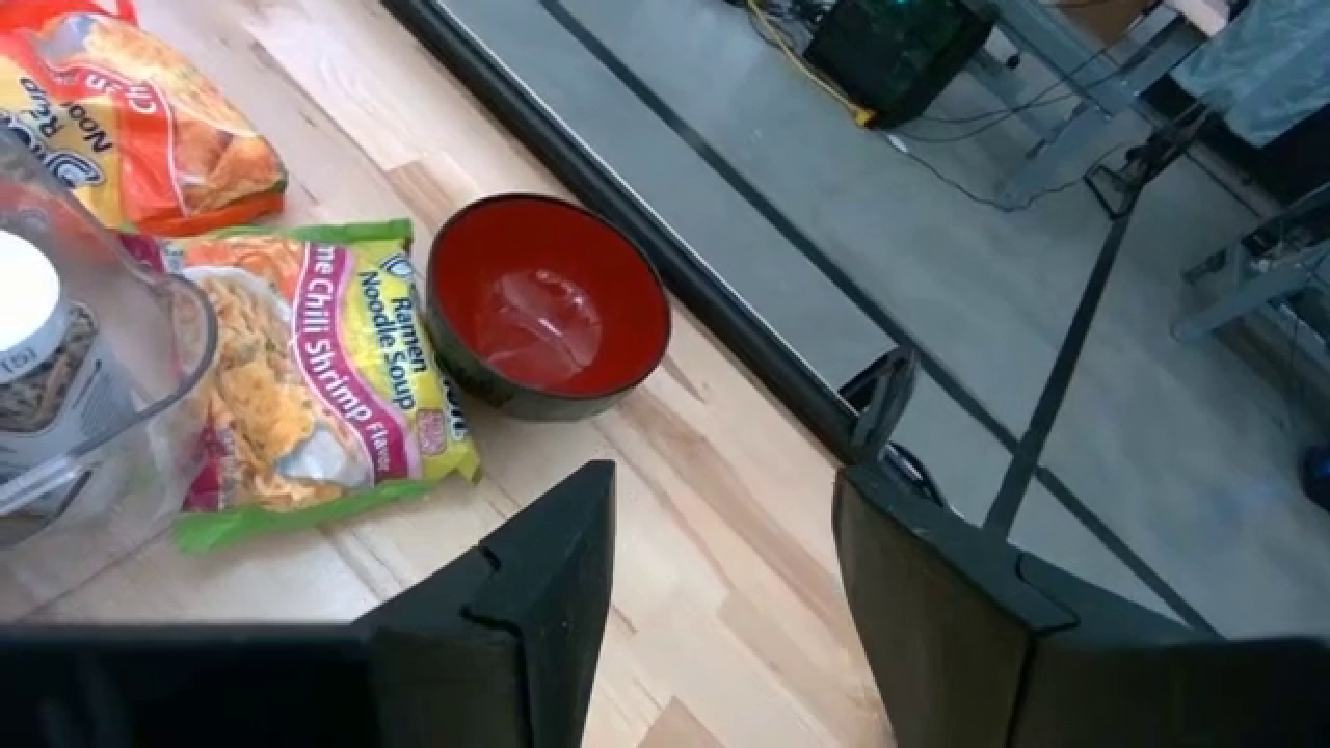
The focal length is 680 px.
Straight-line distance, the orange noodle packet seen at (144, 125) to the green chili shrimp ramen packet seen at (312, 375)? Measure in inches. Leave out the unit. 5.6
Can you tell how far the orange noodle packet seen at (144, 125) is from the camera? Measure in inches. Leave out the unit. 11.6
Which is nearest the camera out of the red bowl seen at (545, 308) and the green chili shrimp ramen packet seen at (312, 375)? green chili shrimp ramen packet
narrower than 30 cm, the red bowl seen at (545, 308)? Yes
